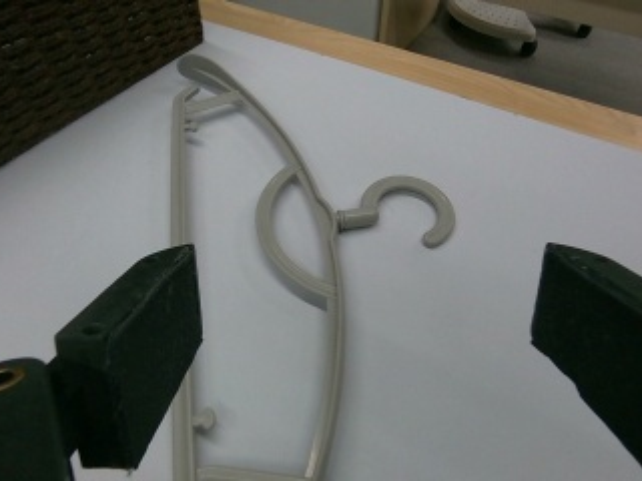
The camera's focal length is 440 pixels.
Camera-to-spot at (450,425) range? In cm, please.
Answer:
~21.0cm
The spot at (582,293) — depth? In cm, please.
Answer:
~8.4cm
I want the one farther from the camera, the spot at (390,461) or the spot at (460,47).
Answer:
the spot at (460,47)
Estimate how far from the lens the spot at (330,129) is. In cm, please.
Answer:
~36.3cm
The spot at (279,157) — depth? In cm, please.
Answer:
~34.0cm
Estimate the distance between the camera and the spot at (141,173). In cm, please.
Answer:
~32.6cm
